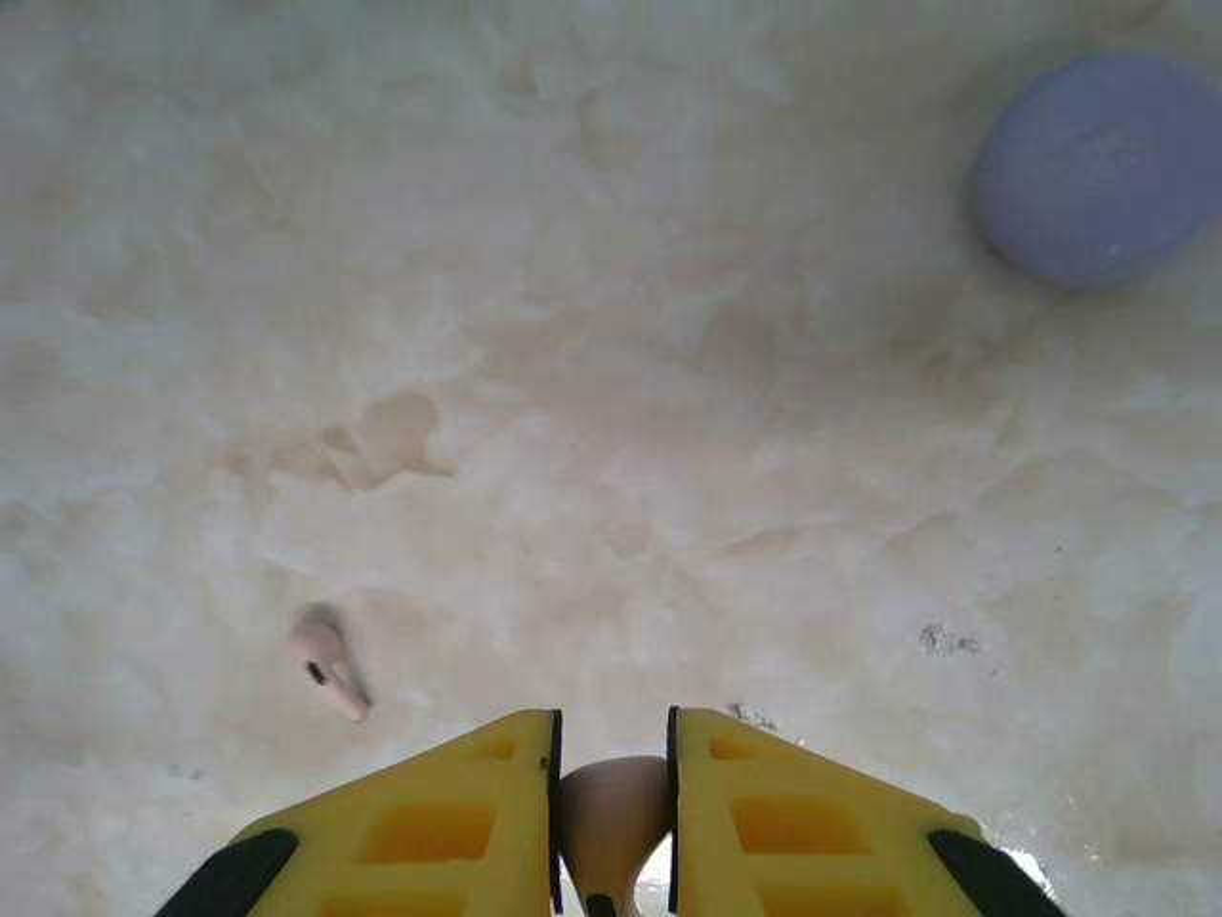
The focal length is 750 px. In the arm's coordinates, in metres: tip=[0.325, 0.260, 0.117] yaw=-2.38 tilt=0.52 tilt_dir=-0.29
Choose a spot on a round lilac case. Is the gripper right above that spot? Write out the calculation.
Round lilac case: at (1108, 169)
Going straight down, the gripper lands at: (616, 750)
Offset right in the image ≈ 0.083 m
Offset up in the image ≈ 0.099 m
Image right, in the arm's axes = (cos(yaw), sin(yaw)) = (cos(-2.38), sin(-2.38)) = (-0.724, -0.690)
Image up, in the arm's axes = (-sin(yaw), cos(yaw)) = (0.690, -0.724)
Move = offset right · image right + offset up · image up = 0.083 · (-0.724, -0.690) + 0.099 · (0.690, -0.724) = (0.008, -0.129) m
Target = tip + move = (0.325, 0.260) + (0.008, -0.129) = (0.333, 0.131) m
Distance to move = √(0.008² + (-0.129)²) = 0.129 m
Lined up (within 0.02 m)? 0.129 ≥ 0.02, so no
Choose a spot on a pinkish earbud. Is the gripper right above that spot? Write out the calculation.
Pinkish earbud: at (611, 812)
Going straight down, the gripper lands at: (616, 750)
Offset right in the image ≈ 0.000 m
Offset up in the image ≈ -0.006 m
Image right, in the arm's axes = (cos(yaw), sin(yaw)) = (cos(-2.38), sin(-2.38)) = (-0.724, -0.690)
Image up, in the arm's axes = (-sin(yaw), cos(yaw)) = (0.690, -0.724)
Move = offset right · image right + offset up · image up = 0.000 · (-0.724, -0.690) + (-0.006) · (0.690, -0.724) = (-0.004, 0.004) m
Target = tip + move = (0.325, 0.260) + (-0.004, 0.004) = (0.321, 0.264) m
Distance to move = √((-0.004)² + 0.004²) = 0.006 m
Lined up (within 0.02 m)? 0.006 < 0.02, so yes
